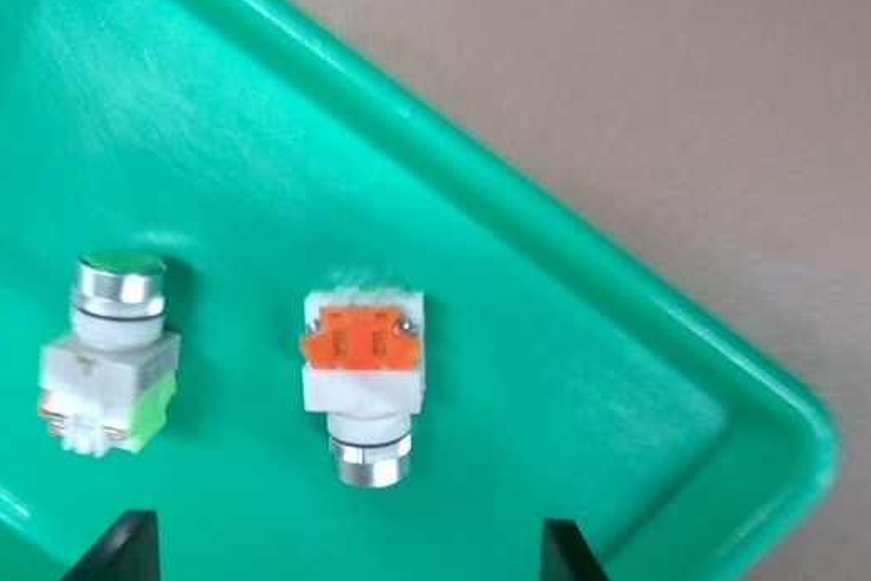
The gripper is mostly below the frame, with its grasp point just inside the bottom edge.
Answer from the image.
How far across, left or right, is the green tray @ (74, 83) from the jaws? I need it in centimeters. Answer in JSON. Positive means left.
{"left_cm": 9.4}
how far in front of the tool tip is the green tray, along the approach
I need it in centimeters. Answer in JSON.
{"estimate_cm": 5.9}
